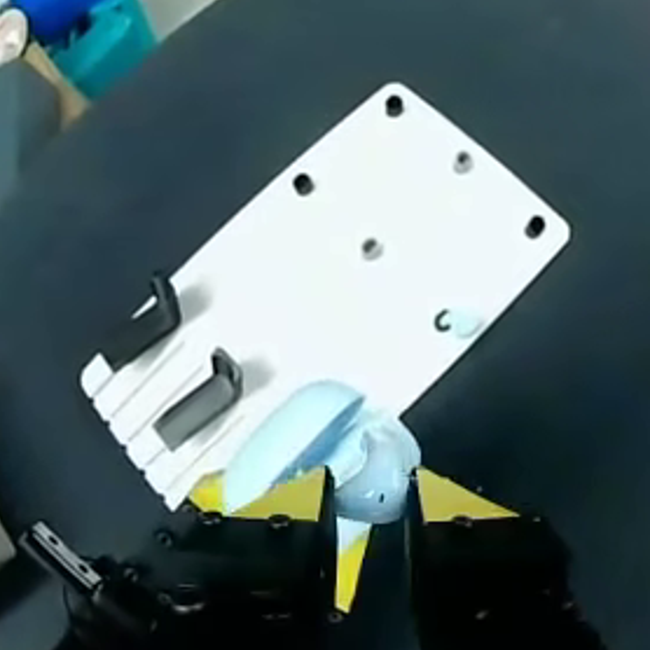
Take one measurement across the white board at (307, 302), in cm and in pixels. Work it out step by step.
Real size ≈ 15.9 cm
Edge pixels: (229, 220), (408, 406)
Size in the image = sqrt((408 - 229)^2 + (406 - 220)^2) = 258 px
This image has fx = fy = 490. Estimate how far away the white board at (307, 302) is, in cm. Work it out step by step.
Distance = focal length * real size / size in the image = 490 * 15.9 / 258 = 30.2 cm
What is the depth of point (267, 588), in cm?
6.9
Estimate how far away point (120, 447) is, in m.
0.283
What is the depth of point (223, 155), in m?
0.326
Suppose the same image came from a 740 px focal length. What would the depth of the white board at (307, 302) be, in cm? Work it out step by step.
Distance = focal length * real size / size in the image = 740 * 15.9 / 258 = 45.6 cm
